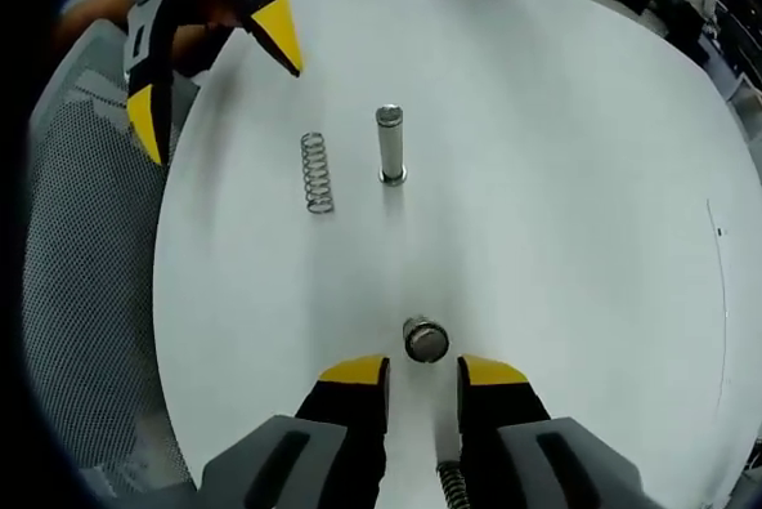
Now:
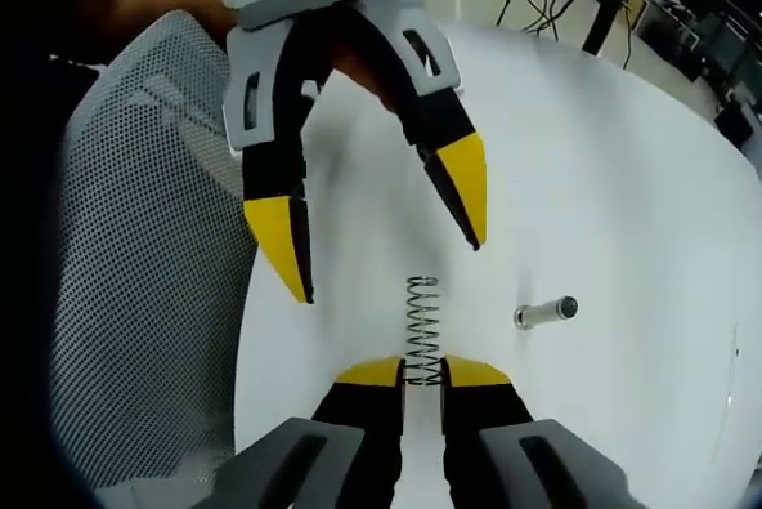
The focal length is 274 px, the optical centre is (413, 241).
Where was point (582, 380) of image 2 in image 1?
[486, 241]
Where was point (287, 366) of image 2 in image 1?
[182, 276]
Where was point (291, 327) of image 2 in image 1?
[183, 239]
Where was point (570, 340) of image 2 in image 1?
[455, 194]
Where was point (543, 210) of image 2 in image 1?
[407, 81]
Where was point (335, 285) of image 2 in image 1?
[213, 190]
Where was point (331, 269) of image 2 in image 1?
[211, 179]
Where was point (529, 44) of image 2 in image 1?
out of view
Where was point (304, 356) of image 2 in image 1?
[192, 261]
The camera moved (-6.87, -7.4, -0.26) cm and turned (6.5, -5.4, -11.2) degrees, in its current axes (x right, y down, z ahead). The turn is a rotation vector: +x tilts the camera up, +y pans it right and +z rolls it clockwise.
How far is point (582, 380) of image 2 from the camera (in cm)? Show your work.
Match in image 1: (486, 241)
Lens distortion: too large to triangulate
Estimated depth ≈ 15.1 cm
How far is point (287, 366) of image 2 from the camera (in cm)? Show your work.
Match in image 1: (182, 276)
Lens distortion: too large to triangulate
Estimated depth ≈ 15.7 cm
